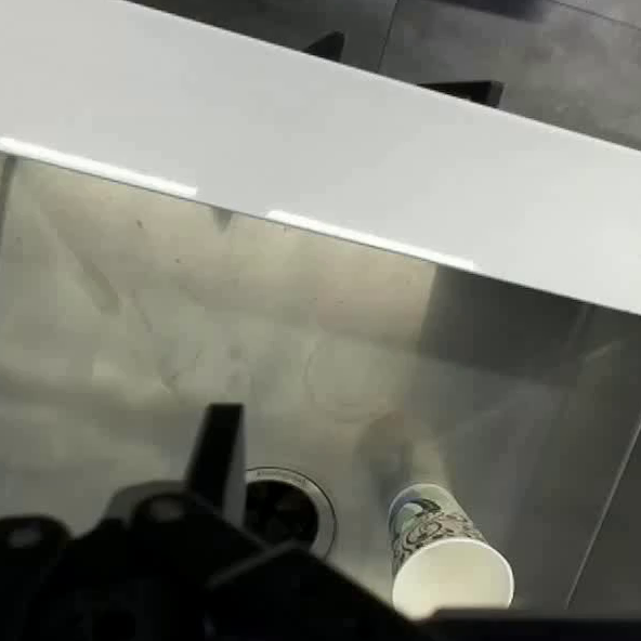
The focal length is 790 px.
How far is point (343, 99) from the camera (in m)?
0.41
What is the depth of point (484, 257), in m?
0.44
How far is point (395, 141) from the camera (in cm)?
41.6
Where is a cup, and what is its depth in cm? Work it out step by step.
Pixel: (435, 545)
Endpoints: (392, 550), (492, 547)
Size in the image = sqrt((492 - 392)^2 + (550 - 547)^2) = 100 px
Physical size: about 7.4 cm
Distance from the camera = focal length * physical size / size in the image = 790 * 7.4 / 100 = 58.5 cm
